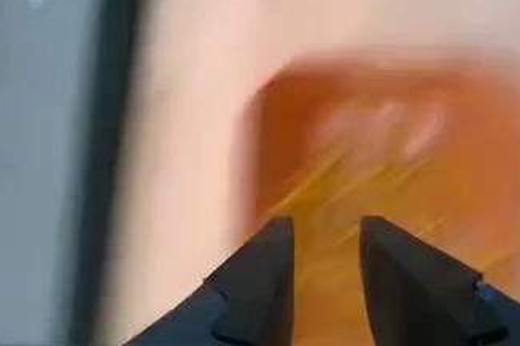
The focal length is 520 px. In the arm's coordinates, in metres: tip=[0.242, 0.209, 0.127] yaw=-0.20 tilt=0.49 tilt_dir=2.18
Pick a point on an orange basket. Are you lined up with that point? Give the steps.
Orange basket: pixel (411, 167)
Going straight down, the gripper lands at: (412, 193)
Error right in the picture ~ 0.000 m
Error up in the picture ~ 0.012 m
Picture right, in the arm's axes = (cos(yaw), sin(yaw)) = (cos(-0.20), sin(-0.20)) = (0.980, -0.199)
Picture up, in the arm's axes = (-sin(yaw), cos(yaw)) = (0.199, 0.980)
Move = error right * picture right + error up * picture up = 0.000 * (0.980, -0.199) + 0.012 * (0.199, 0.980) = (0.002, 0.012) m
Goal = tip + move = (0.242, 0.209) + (0.002, 0.012) = (0.244, 0.221) m
Length of the move = sqrt(0.002**2 + 0.012**2) = 0.012 m
Lined up (within 0.02 m)? 0.012 < 0.02, so yes
